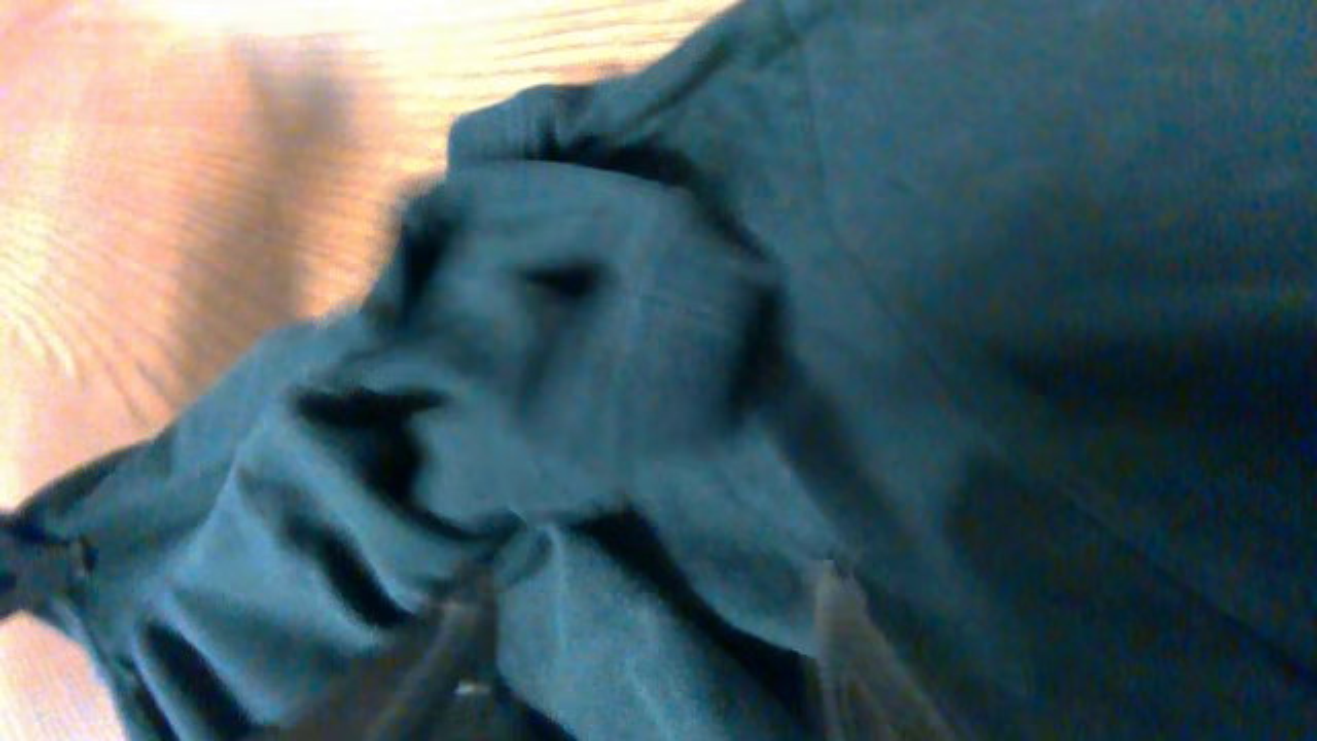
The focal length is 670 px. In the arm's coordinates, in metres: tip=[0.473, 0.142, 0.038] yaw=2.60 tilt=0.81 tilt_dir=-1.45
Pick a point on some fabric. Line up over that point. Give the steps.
Fabric: pixel (844, 295)
Where the gripper would land: (772, 580)
Error right in the picture: about 0.018 m
Error up in the picture: about 0.054 m
Picture right, in the arm's axes = (cos(yaw), sin(yaw)) = (cos(2.60), sin(2.60)) = (-0.857, 0.516)
Picture up, in the arm's axes = (-sin(yaw), cos(yaw)) = (-0.516, -0.857)
Move = error right * picture right + error up * picture up = 0.018 * (-0.857, 0.516) + 0.054 * (-0.516, -0.857) = (-0.043, -0.037) m
Goal = tip + move = (0.473, 0.142) + (-0.043, -0.037) = (0.430, 0.105) m
Length of the move = sqrt((-0.043)^2 + (-0.037)^2) = 0.057 m
Lined up before the move (within 0.02 m)? 0.057 >= 0.02, so no
